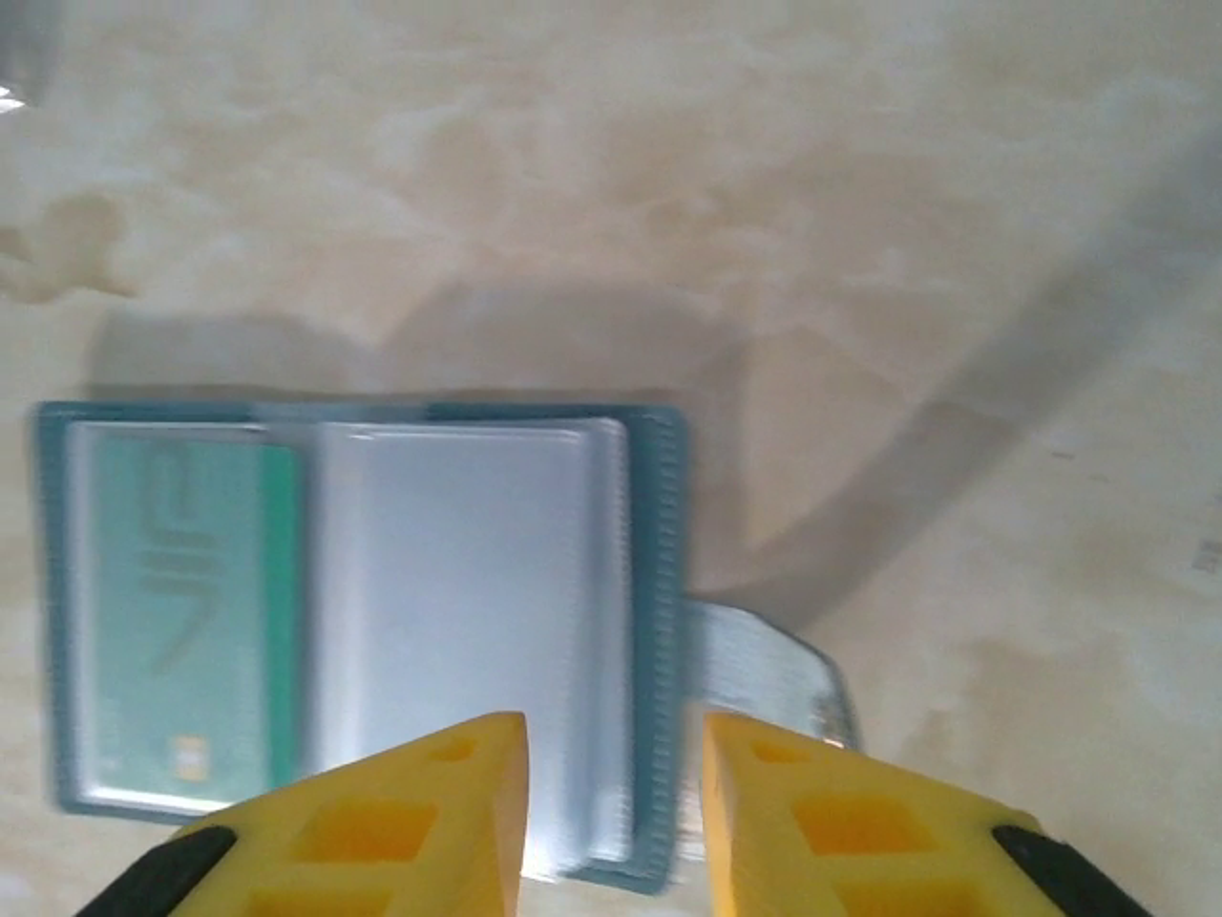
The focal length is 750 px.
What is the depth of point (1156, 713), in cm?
14.8
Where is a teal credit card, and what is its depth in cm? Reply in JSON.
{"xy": [188, 549], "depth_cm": 17.4}
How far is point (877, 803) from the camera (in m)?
0.070
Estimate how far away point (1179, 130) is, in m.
0.144
